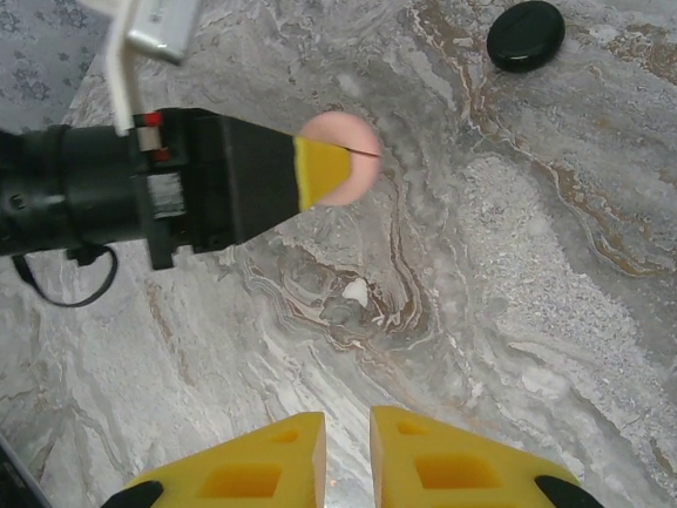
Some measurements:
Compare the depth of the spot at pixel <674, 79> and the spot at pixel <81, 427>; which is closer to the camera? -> spot at pixel <674, 79>
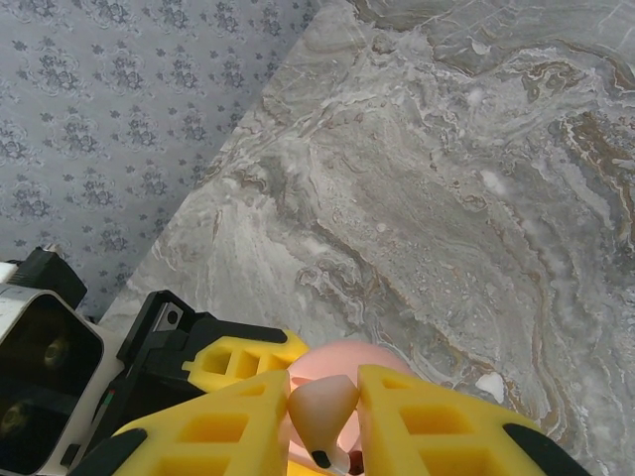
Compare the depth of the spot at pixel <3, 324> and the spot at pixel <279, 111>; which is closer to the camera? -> spot at pixel <3, 324>
